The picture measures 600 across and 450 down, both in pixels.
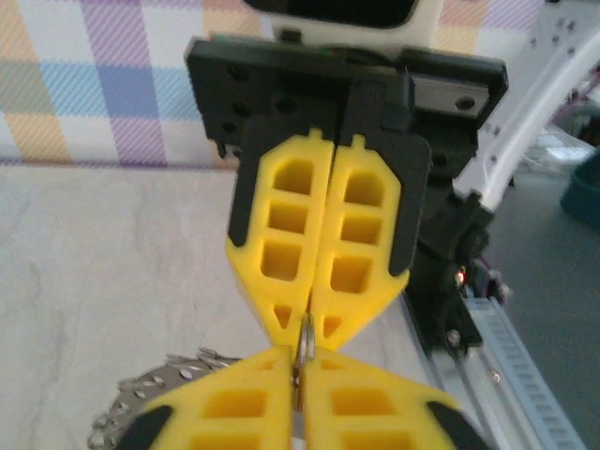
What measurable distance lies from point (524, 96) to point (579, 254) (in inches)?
13.45

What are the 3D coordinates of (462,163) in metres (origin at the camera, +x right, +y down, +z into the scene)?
(0.062, -0.023, 0.135)

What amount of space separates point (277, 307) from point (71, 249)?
0.486 meters

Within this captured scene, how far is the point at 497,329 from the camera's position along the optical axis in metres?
0.433

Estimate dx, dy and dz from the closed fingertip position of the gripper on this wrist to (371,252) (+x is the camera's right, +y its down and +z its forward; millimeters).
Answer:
(20, -28, 5)

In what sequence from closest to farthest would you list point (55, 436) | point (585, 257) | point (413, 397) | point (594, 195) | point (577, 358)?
point (413, 397), point (55, 436), point (577, 358), point (585, 257), point (594, 195)

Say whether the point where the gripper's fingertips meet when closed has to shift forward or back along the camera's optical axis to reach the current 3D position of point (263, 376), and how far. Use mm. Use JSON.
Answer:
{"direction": "back", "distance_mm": 18}

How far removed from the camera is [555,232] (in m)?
0.584

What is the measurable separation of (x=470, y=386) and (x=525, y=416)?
5.3cm

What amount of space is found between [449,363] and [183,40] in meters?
0.585

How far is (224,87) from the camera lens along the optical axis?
0.118 meters

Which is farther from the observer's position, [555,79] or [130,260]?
[130,260]

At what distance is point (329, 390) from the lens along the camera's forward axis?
0.070m

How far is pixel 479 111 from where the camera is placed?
12.2 cm

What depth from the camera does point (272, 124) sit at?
105 millimetres

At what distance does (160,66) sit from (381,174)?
60.3 cm

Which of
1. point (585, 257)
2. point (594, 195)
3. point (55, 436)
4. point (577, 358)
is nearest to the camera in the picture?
point (55, 436)

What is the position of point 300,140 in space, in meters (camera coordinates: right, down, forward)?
(0.002, -0.024, 0.103)

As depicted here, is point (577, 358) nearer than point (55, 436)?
No

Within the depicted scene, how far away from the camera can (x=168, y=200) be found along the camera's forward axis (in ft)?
1.924

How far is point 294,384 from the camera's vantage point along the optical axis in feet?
0.280

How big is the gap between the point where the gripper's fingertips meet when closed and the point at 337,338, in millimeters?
12

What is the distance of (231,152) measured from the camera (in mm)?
158

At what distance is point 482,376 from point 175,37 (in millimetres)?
623

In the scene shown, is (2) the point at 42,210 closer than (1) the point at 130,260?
No

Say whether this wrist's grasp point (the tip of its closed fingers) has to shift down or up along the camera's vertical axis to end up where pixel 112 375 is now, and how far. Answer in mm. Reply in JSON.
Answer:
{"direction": "down", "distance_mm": 111}

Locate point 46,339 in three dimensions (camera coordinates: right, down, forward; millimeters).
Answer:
(-260, 119, 381)
